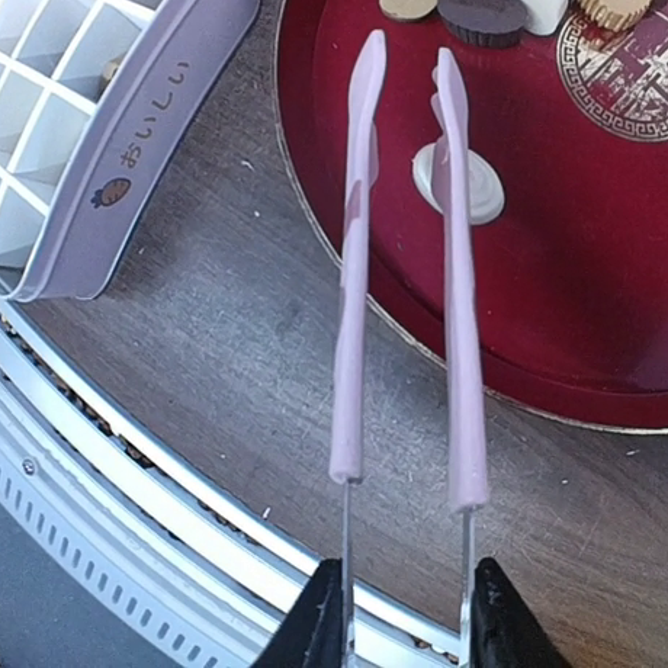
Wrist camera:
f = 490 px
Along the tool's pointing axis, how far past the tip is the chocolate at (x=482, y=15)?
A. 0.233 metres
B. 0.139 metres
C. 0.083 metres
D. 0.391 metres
B.
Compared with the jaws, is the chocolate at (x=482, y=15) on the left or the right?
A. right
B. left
A.
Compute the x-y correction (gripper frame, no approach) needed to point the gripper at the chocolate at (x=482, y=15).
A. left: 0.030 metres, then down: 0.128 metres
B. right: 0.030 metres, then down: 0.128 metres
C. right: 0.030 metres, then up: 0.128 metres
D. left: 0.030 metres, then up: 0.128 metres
C.
